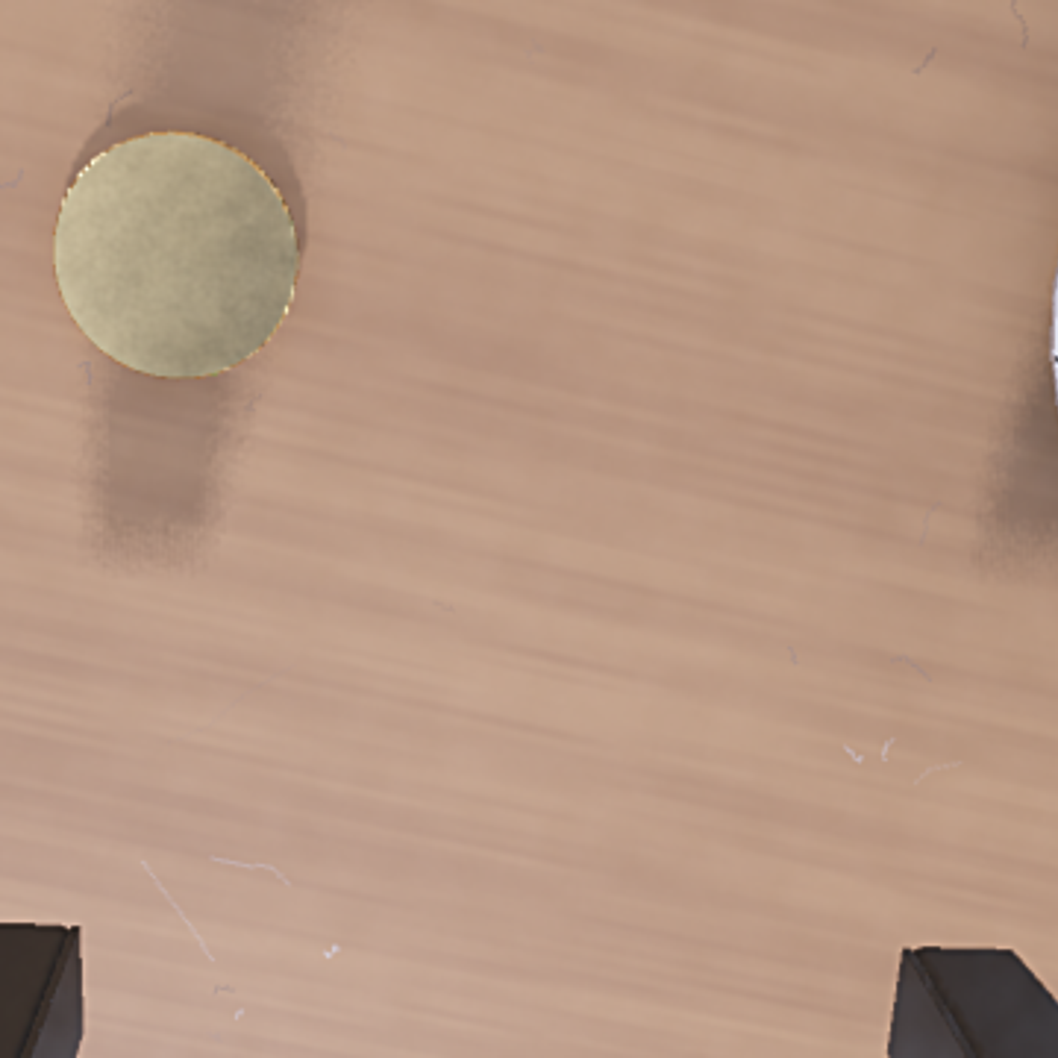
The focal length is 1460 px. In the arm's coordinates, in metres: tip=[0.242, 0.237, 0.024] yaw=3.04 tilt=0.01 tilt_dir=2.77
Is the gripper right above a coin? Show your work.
Coin: pixel (174, 254)
Spot straight below the gripper: (471, 850)
Gap right in the image ~ -0.028 m
Gap up in the image ~ 0.058 m
Image right, in the arm's axes = (cos(yaw), sin(yaw)) = (cos(3.04), sin(3.04)) = (-0.995, 0.101)
Image up, in the arm's axes = (-sin(yaw), cos(yaw)) = (-0.101, -0.995)
Move = gap right * image right + gap up * image up = -0.028 * (-0.995, 0.101) + 0.058 * (-0.101, -0.995) = (0.022, -0.061) m
Goal = tip + move = (0.242, 0.237) + (0.022, -0.061) = (0.264, 0.176) m
Distance to move = sqrt(0.022**2 + (-0.061)**2) = 0.065 m
Lined up (within 0.02 m)? 0.065 >= 0.02, so no
